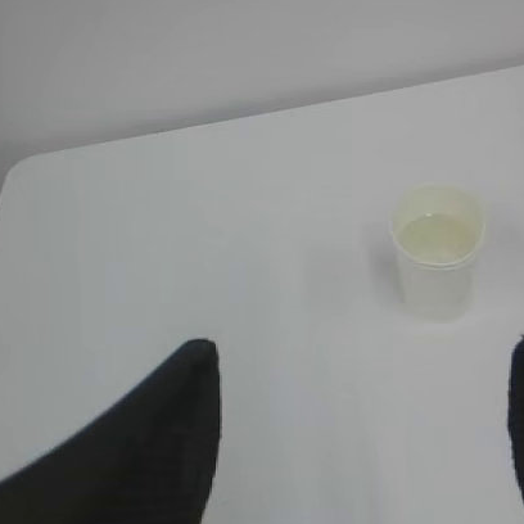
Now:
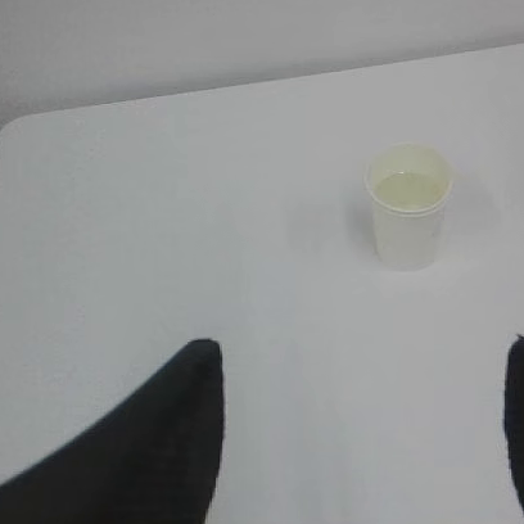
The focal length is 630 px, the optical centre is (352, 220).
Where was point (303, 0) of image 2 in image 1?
[317, 27]
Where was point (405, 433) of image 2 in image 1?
[443, 517]
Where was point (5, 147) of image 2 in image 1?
[10, 192]
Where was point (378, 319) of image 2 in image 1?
[408, 379]
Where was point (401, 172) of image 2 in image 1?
[428, 216]
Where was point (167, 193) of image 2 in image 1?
[178, 239]
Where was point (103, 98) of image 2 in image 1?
[111, 135]
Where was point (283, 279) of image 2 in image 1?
[303, 334]
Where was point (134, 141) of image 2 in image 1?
[143, 182]
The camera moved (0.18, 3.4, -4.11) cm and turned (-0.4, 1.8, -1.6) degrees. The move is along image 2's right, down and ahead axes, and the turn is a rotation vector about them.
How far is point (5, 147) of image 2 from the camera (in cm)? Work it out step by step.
In image 1: (10, 192)
Lens distortion: small
Without the rotation = (10, 192) rotated by (0.4, -1.8, 1.6) degrees = (-15, 177)
Parallax in y = 177 - 147 = 30 px
Pixels from centre = 177 - 220 = -43 px
Depth = (focal length * move down - pixels from centre * move ahead) / parallax = (630 * 3.4 - (-43) * (-4.11)) / 30 = (2142 - 176.73) / 30 = 1965.27 / 30 = 65.5 cm
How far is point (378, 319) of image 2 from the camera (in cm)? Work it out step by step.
In image 1: (408, 379)
Lens distortion: small
Without the rotation = (408, 379) rotated by (0.4, -1.8, 1.6) degrees = (384, 375)
Parallax in y = 375 - 319 = 56 px
Pixels from centre = 375 - 220 = 155 px
Depth = (focal length * move down - pixels from centre * move ahead) / parallax = (630 * 3.4 - 155 * (-4.11)) / 56 = (2142 - (-637.05)) / 56 = 2779.05 / 56 = 49.6 cm
